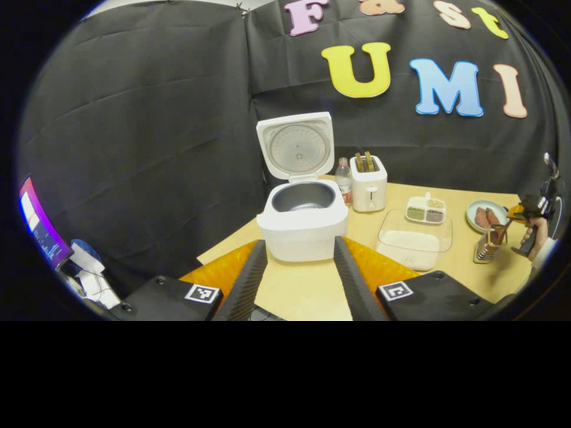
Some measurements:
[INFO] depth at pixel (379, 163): 738 mm.
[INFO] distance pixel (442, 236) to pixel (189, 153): 1213 mm.
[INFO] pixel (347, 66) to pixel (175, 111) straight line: 936 mm.
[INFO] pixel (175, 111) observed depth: 827 mm.
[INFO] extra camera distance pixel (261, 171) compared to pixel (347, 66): 534 mm.
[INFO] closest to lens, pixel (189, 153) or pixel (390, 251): Pixel (390, 251).
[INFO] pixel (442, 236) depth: 413 mm.
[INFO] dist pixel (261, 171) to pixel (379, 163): 862 mm.
